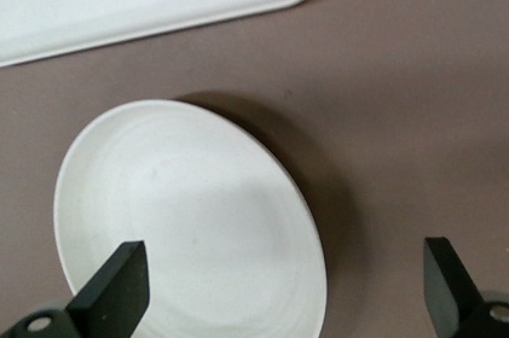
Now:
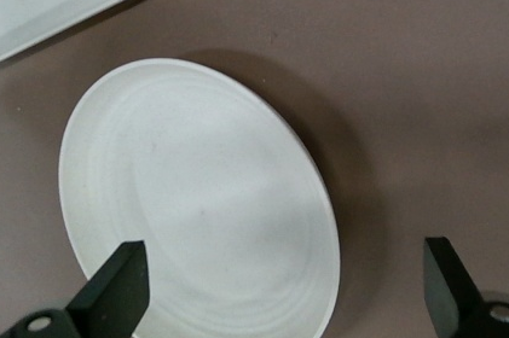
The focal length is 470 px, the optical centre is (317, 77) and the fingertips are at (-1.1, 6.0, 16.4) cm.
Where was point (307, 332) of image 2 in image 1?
out of view
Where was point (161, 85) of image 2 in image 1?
[170, 120]
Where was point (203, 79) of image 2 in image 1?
[211, 122]
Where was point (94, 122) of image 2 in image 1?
[99, 144]
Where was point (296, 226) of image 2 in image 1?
[284, 261]
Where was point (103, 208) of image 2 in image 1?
[95, 223]
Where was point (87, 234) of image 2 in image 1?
[77, 247]
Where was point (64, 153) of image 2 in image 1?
[65, 169]
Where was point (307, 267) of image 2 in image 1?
[293, 298]
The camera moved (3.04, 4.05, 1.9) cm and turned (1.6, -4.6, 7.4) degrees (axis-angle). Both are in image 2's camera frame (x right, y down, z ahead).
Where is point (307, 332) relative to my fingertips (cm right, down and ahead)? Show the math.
Same point in image 1: out of view, so can't triangulate
Estimated depth ≈ 25.5 cm
Right of the camera ≈ -0.5 cm
Down from the camera ≈ 14.0 cm
From the fingertips = (right, down, depth) − fingertips = (-0.5, 14.0, 25.5) − (-1.1, 6.0, 16.4) = (0.6, 8.0, 9.1) cm
Would the fingertips close on that exact spot? no
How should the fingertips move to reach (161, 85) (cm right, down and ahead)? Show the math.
Same point in image 1: (170, 120)
Lens distortion: small
With the camera's turn undone = (170, 120) rotated by (-1.6, 4.6, -7.4) degrees = (217, 148)
Parallax in y = 148 − 85 = 63 px
Pixels from centre = 148 − 77 = 71 px
Depth = (focal length × move down − pixels from centre × move ahead) / parallax = (470 × 4.05 − 71 × 1.9) / 63 = (1903.5 − 134.9) / 63 = 1768.6 / 63 = 28.1 cm
Right of the camera = (x − centre x) × depth / focal length = (161 − 317) × 28.1 / 470 = -9.3 cm
Down from the camera = (y − centre y) × depth / focal length = (85 − 77) × 28.1 / 470 = 0.5 cm
From the fingertips = (right, down, depth) − fingertips = (-9.3, 0.5, 28.1) − (-1.1, 6.0, 16.4) = (-8.2, -5.5, 11.7) cm
Would the fingertips close on that exact spot? no
